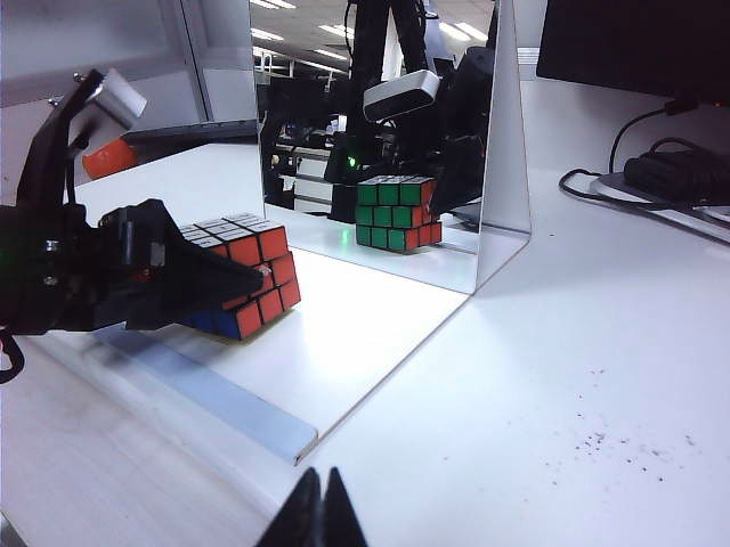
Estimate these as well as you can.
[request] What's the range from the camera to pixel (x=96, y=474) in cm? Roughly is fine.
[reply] Roughly 24 centimeters
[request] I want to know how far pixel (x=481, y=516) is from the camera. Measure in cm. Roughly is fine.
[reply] Roughly 20 centimeters
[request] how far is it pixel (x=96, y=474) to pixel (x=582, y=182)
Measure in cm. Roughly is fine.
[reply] Roughly 45 centimeters
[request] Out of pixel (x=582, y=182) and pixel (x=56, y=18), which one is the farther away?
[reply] Pixel (x=56, y=18)
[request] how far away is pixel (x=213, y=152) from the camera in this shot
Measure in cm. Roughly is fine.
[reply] Roughly 70 centimeters
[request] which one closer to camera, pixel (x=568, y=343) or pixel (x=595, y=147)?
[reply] Pixel (x=568, y=343)
